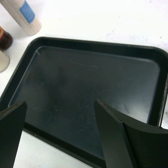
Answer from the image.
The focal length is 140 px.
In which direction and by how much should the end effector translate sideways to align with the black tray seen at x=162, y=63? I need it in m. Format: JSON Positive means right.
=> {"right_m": 0.188}
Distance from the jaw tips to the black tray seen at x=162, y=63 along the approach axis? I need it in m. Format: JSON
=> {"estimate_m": 0.113}
